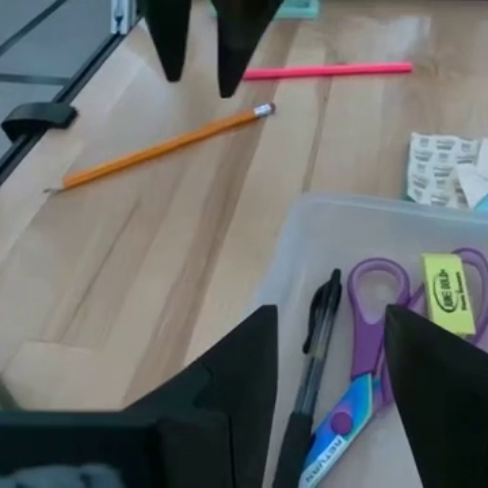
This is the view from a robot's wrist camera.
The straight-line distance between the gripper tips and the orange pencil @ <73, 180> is 27.6 cm.
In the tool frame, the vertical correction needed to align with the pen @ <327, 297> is 5.4 cm down.
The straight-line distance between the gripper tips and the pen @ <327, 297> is 13.1 cm.
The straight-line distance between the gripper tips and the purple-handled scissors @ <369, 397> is 10.8 cm.
